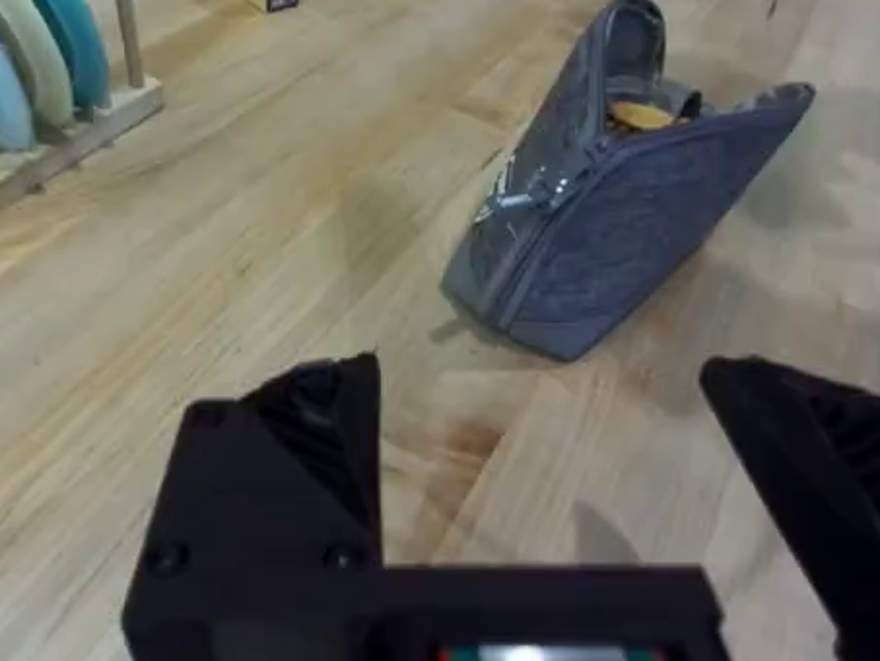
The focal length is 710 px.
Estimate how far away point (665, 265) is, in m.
0.346
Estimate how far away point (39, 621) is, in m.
0.231
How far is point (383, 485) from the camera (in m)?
0.280
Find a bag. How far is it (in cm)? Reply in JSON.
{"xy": [620, 224], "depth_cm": 31.3}
